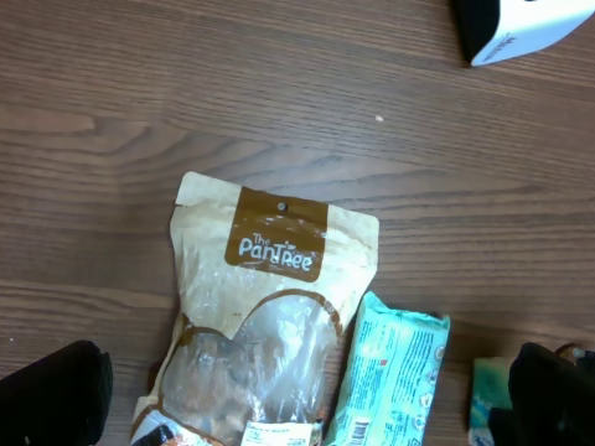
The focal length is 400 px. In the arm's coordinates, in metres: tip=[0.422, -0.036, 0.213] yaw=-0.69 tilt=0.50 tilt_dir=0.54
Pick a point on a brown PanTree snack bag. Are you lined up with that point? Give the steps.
Brown PanTree snack bag: pixel (278, 253)
Going straight down, the gripper lands at: (246, 275)
Offset right in the picture ~ 0.023 m
Offset up in the picture ~ 0.015 m
Picture right, in the arm's axes = (cos(yaw), sin(yaw)) = (cos(-0.69), sin(-0.69)) = (0.771, -0.637)
Picture up, in the arm's axes = (-sin(yaw), cos(yaw)) = (0.637, 0.771)
Move = offset right * picture right + offset up * picture up = 0.023 * (0.771, -0.637) + 0.015 * (0.637, 0.771) = (0.027, -0.003) m
Goal = tip + move = (0.422, -0.036) + (0.027, -0.003) = (0.449, -0.039) m
Distance to move = sqrt(0.027**2 + (-0.003)**2) = 0.027 m
Lined up (within 0.02 m)? 0.027 >= 0.02, so no
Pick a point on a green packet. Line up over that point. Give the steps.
Green packet: pixel (388, 385)
Going straight down, the gripper lands at: (246, 275)
Offset right in the picture ~ 0.111 m
Offset up in the picture ~ -0.087 m
Picture right, in the arm's axes = (cos(yaw), sin(yaw)) = (cos(-0.69), sin(-0.69)) = (0.771, -0.637)
Picture up, in the arm's axes = (-sin(yaw), cos(yaw)) = (0.637, 0.771)
Move = offset right * picture right + offset up * picture up = 0.111 * (0.771, -0.637) + (-0.087) * (0.637, 0.771) = (0.030, -0.138) m
Goal = tip + move = (0.422, -0.036) + (0.030, -0.138) = (0.452, -0.174) m
Distance to move = sqrt(0.030**2 + (-0.138)**2) = 0.141 m
Lined up before moving (within 0.02 m)? 0.141 >= 0.02, so no
